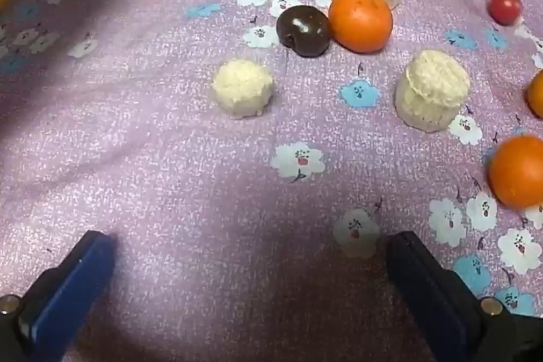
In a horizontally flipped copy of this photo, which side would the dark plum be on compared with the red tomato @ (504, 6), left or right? right
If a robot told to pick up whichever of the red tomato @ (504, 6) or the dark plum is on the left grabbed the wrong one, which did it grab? the red tomato
